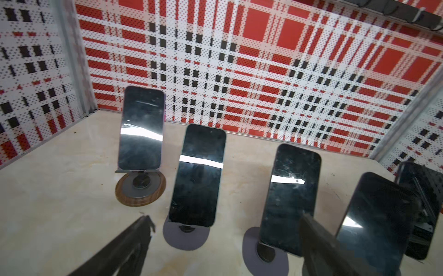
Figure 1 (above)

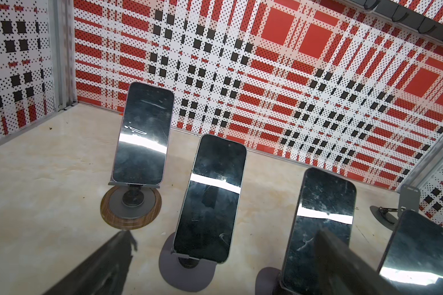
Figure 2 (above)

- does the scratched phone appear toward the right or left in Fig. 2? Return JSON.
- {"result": "left"}
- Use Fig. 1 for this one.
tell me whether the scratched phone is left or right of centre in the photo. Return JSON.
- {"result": "right"}
